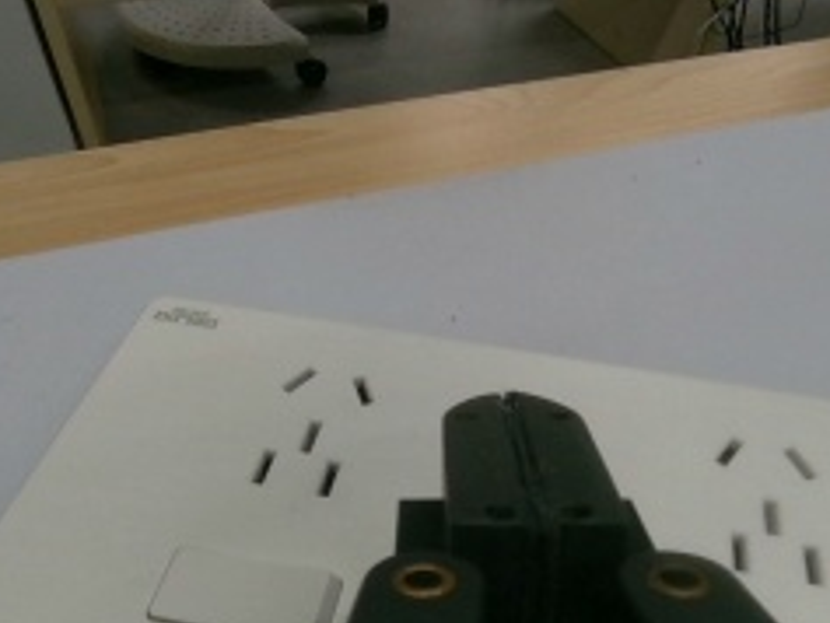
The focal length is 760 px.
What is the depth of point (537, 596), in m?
0.08
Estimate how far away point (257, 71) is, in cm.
164.7
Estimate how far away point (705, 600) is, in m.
0.07
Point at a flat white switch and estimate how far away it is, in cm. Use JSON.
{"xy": [243, 593], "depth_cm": 12.5}
